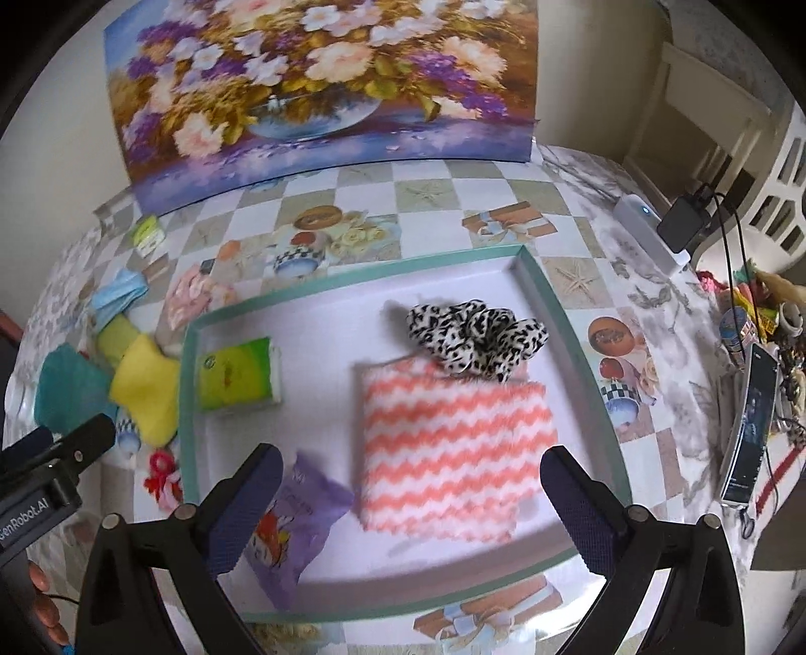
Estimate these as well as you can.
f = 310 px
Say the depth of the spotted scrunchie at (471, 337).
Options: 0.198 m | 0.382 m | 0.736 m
0.198 m

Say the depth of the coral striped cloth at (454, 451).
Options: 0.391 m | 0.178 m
0.178 m

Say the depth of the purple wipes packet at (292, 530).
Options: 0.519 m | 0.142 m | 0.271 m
0.142 m

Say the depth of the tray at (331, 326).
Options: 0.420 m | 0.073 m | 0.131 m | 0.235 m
0.235 m

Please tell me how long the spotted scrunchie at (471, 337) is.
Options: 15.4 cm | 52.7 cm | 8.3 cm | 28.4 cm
8.3 cm

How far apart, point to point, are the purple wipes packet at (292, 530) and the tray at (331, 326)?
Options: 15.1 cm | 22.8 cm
15.1 cm

